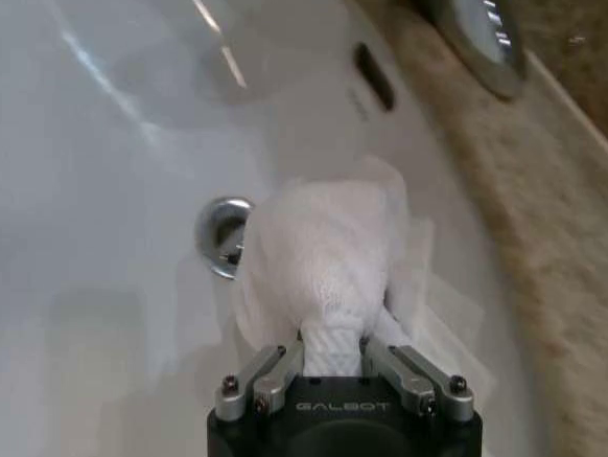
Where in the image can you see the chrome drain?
[221, 237]

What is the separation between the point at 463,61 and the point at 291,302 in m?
0.15

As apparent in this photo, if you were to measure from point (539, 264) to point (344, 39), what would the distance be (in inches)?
6.90

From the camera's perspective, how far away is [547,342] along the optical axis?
0.14 m

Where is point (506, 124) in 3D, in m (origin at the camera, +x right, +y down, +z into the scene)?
(0.118, -0.045, 0.191)

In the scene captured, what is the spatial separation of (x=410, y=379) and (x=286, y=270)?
81 millimetres

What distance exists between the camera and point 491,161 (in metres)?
0.17

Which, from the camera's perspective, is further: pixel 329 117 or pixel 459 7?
pixel 329 117

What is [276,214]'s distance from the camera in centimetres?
19.9

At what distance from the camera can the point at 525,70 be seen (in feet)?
0.69

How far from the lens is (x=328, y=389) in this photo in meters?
0.14

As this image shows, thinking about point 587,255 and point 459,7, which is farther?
point 459,7

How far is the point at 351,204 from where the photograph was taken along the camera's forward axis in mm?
199

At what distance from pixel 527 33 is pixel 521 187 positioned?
121 mm

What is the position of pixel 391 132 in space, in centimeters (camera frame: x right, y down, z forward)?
(6.1, -5.0, 23.3)

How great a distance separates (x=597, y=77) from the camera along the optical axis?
0.21m

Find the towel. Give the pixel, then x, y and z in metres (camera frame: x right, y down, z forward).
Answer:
[326,258], at (0.012, 0.012, 0.181)

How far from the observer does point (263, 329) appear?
7.93 inches

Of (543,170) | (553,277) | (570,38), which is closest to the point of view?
(553,277)
